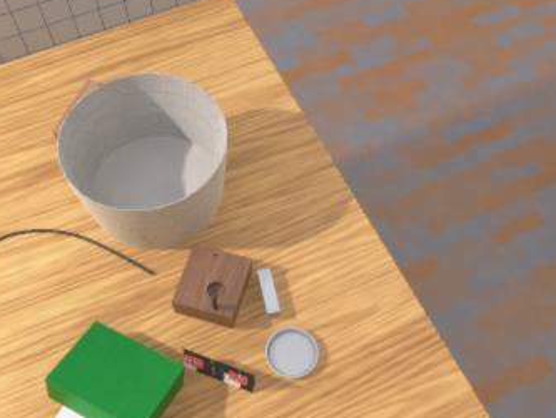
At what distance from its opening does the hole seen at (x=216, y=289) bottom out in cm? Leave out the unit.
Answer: 1.0
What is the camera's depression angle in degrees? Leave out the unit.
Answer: 59
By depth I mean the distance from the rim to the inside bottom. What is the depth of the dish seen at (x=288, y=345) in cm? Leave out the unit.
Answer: 0.8
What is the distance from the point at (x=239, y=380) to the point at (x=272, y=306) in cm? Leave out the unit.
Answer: 11.6
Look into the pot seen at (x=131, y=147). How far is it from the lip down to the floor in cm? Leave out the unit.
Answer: 13.4
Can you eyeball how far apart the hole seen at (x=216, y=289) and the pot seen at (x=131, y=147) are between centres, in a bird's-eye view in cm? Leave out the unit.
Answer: 21.5
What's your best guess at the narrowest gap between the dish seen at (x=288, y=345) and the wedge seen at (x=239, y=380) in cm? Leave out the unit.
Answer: 3.0
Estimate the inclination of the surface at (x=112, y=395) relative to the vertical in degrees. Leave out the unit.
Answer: 72
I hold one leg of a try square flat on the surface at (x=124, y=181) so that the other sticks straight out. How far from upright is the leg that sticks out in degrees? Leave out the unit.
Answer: 0
